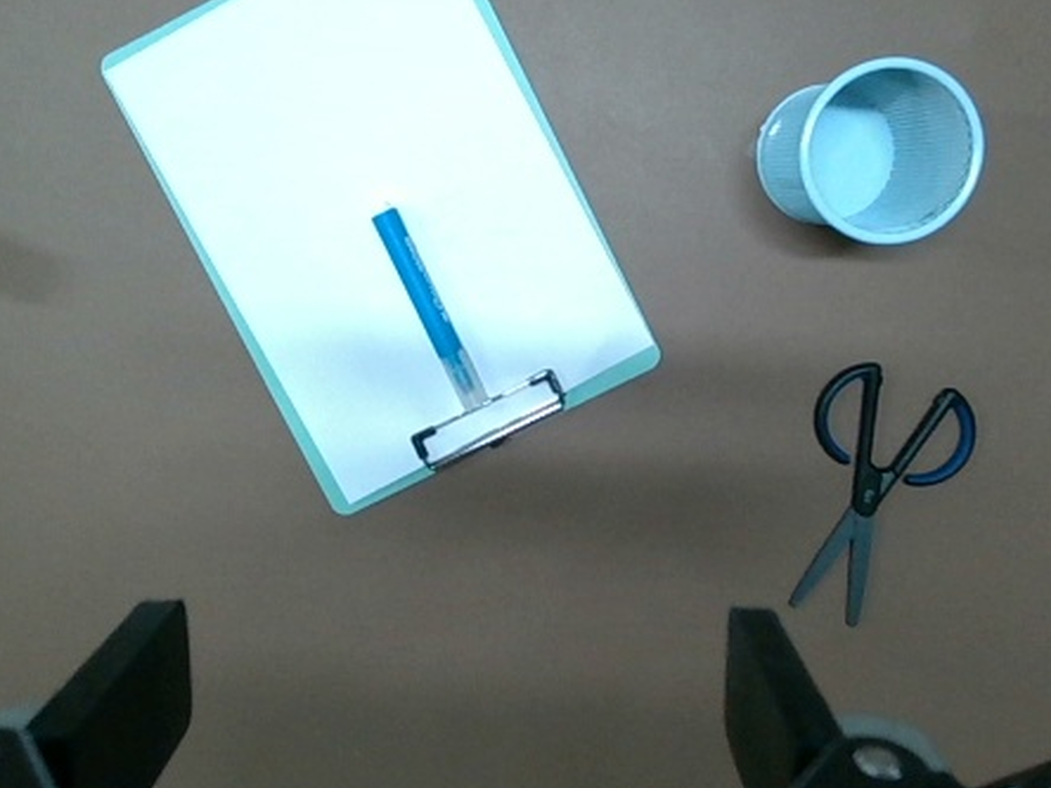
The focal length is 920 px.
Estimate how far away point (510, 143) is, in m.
0.54
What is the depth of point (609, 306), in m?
0.55
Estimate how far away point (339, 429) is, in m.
0.56
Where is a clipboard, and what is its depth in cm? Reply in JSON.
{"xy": [306, 81], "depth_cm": 53.7}
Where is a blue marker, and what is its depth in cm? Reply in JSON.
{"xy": [422, 301], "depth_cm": 53.4}
